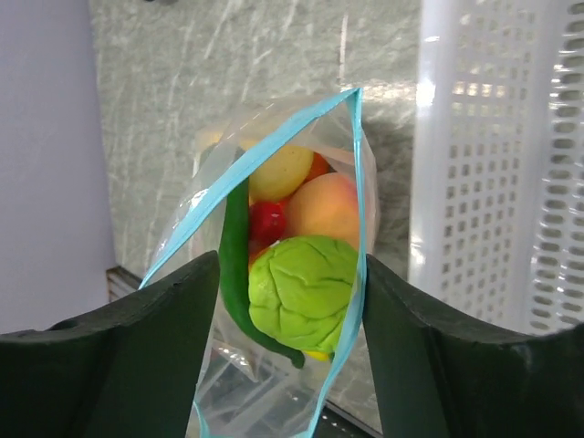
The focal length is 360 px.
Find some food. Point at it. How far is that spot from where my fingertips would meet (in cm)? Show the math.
Where the fingertips would meet: at (286, 261), depth: about 14.9 cm
Food: at (301, 280), depth: about 19.0 cm
Ahead = object depth - fingertip depth = 19.0 - 14.9 = 4.1 cm
Right of the fingertips: about 0.7 cm
Down from the fingertips: about 1.5 cm
Total distance = sqrt(ahead^2 + right^2 + down^2) = sqrt(4.1^2 + 0.7^2 + 1.5^2) = 4.4 cm
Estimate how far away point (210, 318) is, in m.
0.137
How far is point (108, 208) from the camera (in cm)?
69.8
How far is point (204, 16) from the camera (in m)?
0.410
